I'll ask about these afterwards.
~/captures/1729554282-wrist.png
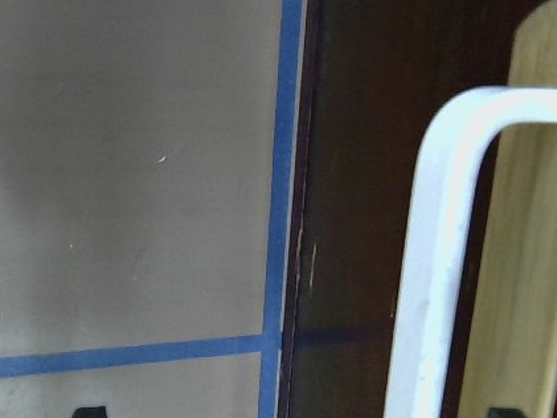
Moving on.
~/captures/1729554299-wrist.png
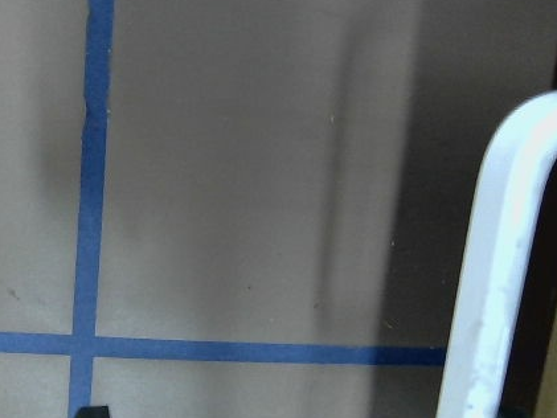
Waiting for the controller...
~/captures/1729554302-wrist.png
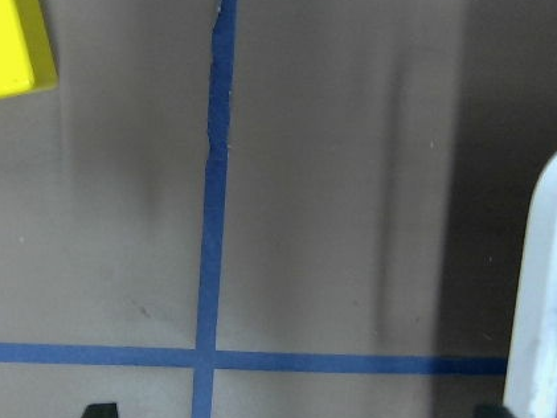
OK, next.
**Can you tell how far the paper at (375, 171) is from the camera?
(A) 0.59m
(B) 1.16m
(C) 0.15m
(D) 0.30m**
(D) 0.30m

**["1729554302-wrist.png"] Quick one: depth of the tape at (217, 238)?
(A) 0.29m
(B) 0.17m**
(A) 0.29m

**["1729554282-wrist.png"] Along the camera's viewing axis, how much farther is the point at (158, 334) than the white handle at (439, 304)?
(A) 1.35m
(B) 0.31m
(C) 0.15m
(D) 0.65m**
(C) 0.15m

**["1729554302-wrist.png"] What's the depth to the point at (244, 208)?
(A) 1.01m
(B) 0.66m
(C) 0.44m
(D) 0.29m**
(D) 0.29m

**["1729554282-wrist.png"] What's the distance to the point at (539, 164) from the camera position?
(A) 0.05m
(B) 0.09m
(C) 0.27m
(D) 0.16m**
(D) 0.16m

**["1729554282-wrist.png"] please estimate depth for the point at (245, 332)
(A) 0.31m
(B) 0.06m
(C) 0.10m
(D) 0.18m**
(A) 0.31m

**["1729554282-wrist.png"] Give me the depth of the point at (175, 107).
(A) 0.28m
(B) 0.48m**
(A) 0.28m

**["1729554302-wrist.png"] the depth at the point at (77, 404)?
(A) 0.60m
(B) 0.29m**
(B) 0.29m

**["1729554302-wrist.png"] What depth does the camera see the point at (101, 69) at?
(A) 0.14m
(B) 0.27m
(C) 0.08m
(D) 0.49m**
(B) 0.27m

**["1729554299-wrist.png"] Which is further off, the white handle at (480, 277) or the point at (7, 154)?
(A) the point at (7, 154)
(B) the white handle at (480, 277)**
(A) the point at (7, 154)

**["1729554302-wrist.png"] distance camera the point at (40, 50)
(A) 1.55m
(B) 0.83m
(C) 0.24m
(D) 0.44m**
(C) 0.24m

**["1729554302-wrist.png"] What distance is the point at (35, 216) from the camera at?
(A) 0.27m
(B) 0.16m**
(A) 0.27m

